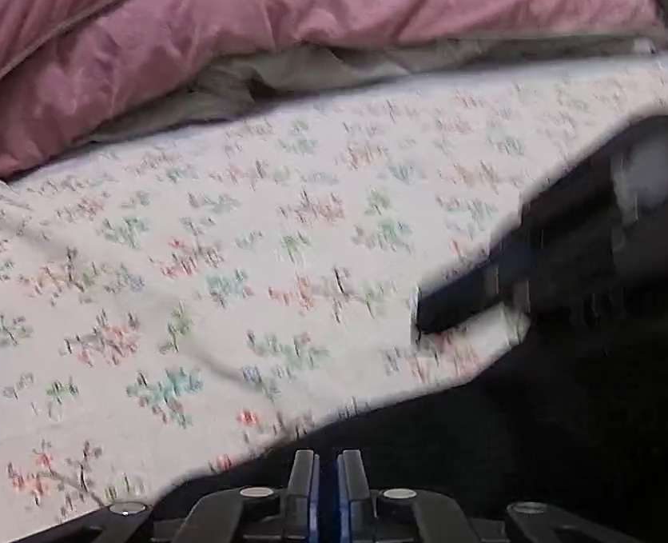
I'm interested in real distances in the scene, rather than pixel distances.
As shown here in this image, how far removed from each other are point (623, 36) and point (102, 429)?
3.201 feet

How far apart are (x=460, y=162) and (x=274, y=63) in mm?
271

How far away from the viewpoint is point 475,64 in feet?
2.574

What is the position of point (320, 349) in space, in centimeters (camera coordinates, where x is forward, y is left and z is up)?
(33.1, 0.7, -4.4)

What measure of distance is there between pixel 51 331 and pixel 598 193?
32.6 cm

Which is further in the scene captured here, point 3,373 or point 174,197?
point 174,197

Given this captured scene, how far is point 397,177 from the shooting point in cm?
49.8

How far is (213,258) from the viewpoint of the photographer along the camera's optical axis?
411 millimetres

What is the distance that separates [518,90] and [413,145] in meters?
0.232

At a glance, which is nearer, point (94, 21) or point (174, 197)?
point (174, 197)

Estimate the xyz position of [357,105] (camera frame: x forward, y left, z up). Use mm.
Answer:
(654, -27, 189)

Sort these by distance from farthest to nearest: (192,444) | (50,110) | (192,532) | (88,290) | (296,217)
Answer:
1. (50,110)
2. (296,217)
3. (88,290)
4. (192,444)
5. (192,532)

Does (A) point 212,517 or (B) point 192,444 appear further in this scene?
(B) point 192,444

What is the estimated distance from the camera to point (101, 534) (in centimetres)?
7.8

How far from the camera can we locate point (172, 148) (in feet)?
1.911

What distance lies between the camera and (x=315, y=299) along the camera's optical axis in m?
0.368

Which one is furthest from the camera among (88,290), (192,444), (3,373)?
(88,290)

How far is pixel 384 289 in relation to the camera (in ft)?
1.223

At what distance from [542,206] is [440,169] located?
0.957 feet

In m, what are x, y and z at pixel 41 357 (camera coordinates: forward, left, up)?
(0.334, 0.182, -0.051)

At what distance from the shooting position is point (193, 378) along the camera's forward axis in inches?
12.44

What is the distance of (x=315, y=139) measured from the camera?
0.575m

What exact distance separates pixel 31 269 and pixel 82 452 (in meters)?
0.199
